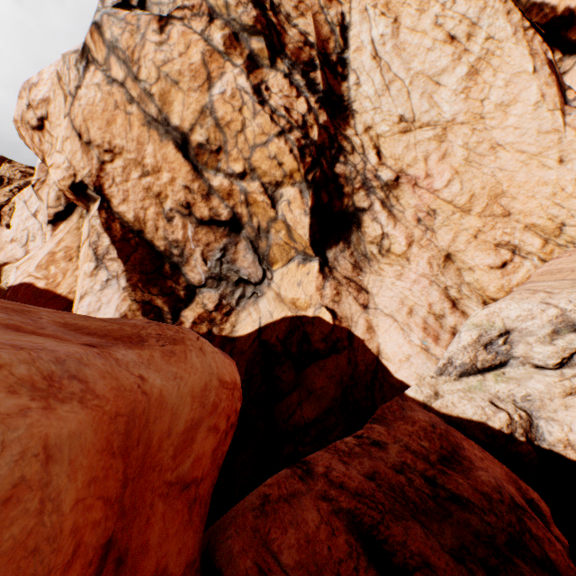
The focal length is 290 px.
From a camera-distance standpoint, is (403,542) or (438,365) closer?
(403,542)

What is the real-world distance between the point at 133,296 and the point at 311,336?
8881 mm

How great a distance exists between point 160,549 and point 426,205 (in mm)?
14562

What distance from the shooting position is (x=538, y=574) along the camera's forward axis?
15.8 ft

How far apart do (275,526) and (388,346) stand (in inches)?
285

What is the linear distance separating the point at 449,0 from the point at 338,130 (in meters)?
8.56

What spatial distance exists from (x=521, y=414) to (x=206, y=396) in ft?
29.4

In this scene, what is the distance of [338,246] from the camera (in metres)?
14.4

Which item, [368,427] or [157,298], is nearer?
[368,427]

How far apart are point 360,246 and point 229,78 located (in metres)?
9.57

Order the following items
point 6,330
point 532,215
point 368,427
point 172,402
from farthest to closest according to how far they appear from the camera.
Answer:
point 532,215 → point 368,427 → point 172,402 → point 6,330

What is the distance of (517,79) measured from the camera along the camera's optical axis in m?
13.4

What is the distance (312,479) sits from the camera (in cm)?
661

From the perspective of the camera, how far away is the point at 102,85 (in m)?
14.1

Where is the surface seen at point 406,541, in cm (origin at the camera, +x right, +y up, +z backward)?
(207, -443, -504)

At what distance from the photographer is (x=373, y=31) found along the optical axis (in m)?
14.5

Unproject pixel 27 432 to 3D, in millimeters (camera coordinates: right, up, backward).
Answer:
(-1690, -937, -1868)

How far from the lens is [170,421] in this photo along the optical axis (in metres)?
4.51

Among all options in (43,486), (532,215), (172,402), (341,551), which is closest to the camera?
(43,486)

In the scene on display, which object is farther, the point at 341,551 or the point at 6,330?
the point at 341,551

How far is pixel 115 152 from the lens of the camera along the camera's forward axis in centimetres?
1489

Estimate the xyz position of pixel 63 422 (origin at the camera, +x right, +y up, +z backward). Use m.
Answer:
(-1.71, -1.02, -2.19)

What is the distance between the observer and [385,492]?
5902 millimetres
